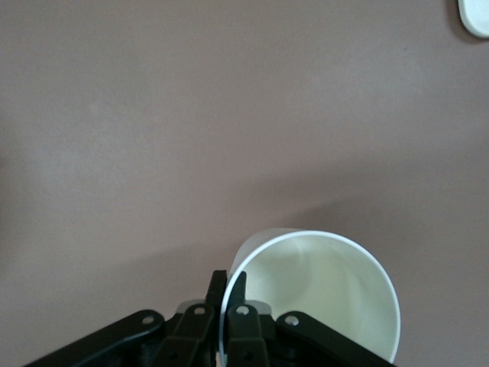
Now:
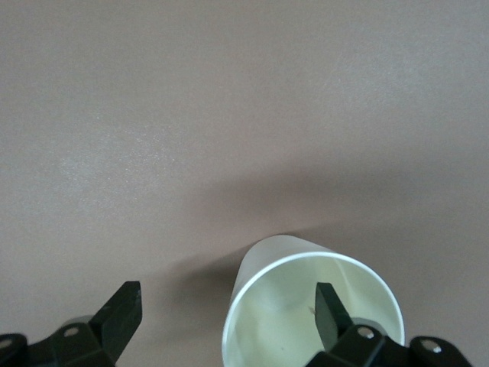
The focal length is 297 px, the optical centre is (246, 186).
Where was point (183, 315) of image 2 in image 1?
[172, 277]
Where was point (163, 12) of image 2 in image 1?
[168, 89]
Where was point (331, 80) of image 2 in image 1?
[272, 136]
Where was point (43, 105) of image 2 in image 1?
[89, 144]
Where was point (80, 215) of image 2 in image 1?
[110, 213]
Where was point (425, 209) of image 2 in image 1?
[328, 219]
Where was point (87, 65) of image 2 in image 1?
[118, 120]
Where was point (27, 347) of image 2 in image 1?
on the gripper
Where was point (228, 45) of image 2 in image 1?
[207, 111]
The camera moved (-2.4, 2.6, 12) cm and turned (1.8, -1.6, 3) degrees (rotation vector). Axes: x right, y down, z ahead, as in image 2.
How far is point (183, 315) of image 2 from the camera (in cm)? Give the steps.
Match in image 1: (172, 277)
Lens distortion: small
Without the rotation = (172, 277) rotated by (-1.8, 1.6, -3) degrees = (185, 290)
Parallax in y = 290 - 315 = -25 px
Pixels from centre = 290 - 186 = 104 px
Depth = (focal length · move down - pixels from centre · move ahead) / parallax = (297 · 2.6 - 104 · 12) / (-25) = (772.2 - 1248) / (-25) = -475.8 / (-25) = 19.0 cm
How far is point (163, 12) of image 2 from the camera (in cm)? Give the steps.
Match in image 1: (168, 89)
Lens distortion: small
Without the rotation = (168, 89) rotated by (-1.8, 1.6, -3) degrees = (173, 104)
Parallax in y = 104 - 12 = 92 px
Pixels from centre = 104 - 186 = -82 px
Depth = (focal length · move down - pixels from centre · move ahead) / parallax = (297 · 2.6 - (-82) · 12) / 92 = (772.2 - (-984)) / 92 = 1756.2 / 92 = 19.1 cm
